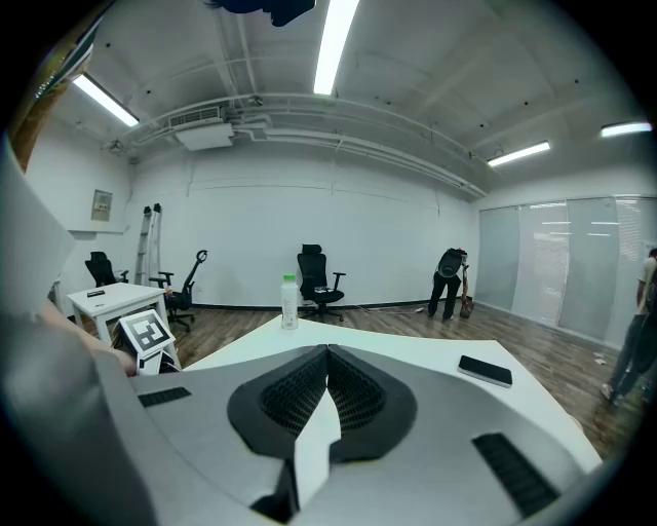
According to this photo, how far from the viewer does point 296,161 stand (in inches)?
93.11

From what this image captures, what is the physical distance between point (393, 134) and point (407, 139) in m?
0.329

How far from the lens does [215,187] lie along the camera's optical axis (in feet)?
6.975

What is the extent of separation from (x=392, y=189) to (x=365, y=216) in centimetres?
86.5

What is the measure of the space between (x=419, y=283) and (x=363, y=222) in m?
1.829

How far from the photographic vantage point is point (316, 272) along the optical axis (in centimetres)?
246.3

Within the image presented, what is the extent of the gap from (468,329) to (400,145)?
11.875 feet

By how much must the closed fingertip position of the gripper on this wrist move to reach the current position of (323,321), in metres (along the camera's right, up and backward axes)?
(-0.082, -0.745, -2.150)

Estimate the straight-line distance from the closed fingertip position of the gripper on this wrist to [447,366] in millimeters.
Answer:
462

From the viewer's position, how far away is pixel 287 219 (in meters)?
2.452

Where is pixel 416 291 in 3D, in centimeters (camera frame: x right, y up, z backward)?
(190.7, -51.5, -314.8)

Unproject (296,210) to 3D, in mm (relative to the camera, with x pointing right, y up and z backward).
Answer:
(-561, 964, -2463)

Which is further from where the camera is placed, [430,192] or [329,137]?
[430,192]

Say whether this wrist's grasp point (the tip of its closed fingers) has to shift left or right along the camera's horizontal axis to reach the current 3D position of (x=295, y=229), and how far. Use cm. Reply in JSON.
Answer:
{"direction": "left", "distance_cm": 56.8}

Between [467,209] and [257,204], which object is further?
[467,209]

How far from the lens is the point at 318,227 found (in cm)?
257.2

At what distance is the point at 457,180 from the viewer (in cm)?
257.0

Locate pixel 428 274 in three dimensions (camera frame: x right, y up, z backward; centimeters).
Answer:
(223.7, -15.6, -317.0)

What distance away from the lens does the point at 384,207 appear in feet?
9.145

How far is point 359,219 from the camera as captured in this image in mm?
2710

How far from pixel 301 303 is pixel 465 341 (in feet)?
7.998

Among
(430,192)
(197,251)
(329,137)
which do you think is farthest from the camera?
(430,192)

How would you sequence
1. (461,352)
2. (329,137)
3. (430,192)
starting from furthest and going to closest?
(430,192) → (329,137) → (461,352)

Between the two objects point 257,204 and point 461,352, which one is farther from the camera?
point 257,204

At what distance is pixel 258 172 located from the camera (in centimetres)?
225.3

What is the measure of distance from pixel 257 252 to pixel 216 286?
959 millimetres

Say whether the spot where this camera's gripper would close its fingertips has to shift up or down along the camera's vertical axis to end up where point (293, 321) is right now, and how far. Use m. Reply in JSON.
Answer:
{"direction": "down", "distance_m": 0.140}
